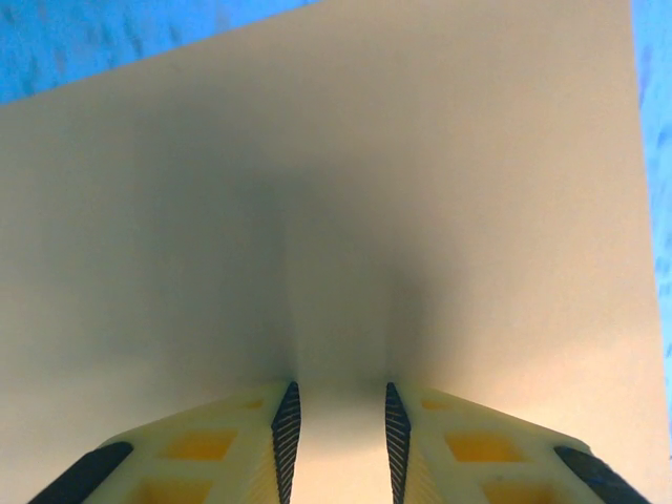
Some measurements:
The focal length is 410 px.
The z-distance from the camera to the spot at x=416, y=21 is 7.4 centimetres.
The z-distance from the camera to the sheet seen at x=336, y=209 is 8.2 centimetres.
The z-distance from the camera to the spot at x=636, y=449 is 10.0 centimetres.
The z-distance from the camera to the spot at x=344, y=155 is 7.9 centimetres.
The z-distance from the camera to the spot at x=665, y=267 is 8.8 centimetres.
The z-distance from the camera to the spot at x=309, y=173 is 8.0 centimetres.
